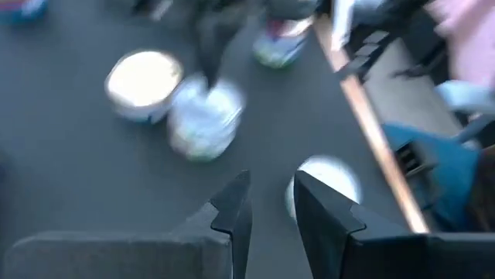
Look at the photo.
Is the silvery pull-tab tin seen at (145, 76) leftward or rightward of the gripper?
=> Left.
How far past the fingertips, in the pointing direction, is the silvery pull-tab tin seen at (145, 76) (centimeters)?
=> About 24.7 centimeters.
